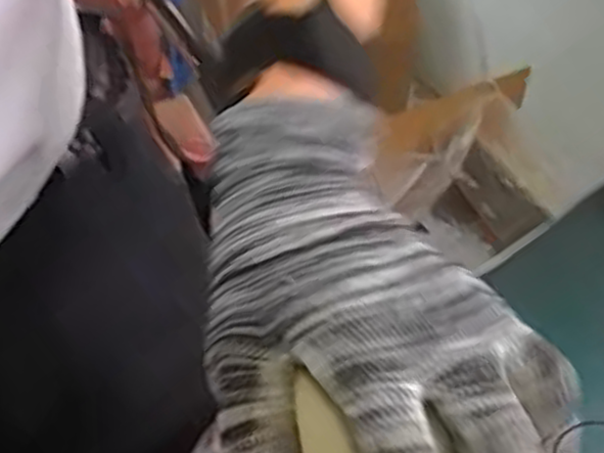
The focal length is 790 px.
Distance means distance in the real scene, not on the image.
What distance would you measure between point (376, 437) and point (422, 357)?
2.7 cm

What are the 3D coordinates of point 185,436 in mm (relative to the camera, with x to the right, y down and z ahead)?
(-71, 127, 470)

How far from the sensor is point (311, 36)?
271 mm

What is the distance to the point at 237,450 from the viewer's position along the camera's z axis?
0.224 m

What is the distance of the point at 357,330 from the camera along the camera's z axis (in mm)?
218

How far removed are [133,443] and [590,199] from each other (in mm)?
437

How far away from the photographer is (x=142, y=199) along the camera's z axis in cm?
42.6

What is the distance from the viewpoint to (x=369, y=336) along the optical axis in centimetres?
21.6

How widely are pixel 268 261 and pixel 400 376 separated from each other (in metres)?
0.055

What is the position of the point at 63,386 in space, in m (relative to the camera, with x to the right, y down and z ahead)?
(-0.120, 0.080, 0.392)

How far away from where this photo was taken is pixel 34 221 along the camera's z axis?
0.360 meters

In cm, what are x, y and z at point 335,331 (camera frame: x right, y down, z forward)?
(0.9, 3.0, 22.0)

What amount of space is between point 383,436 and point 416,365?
0.88 inches

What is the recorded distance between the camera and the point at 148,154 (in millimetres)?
425

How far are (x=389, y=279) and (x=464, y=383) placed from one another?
39 mm

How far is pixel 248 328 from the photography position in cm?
23.7

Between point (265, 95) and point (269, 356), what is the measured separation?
0.089 meters

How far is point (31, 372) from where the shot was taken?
37.8 cm
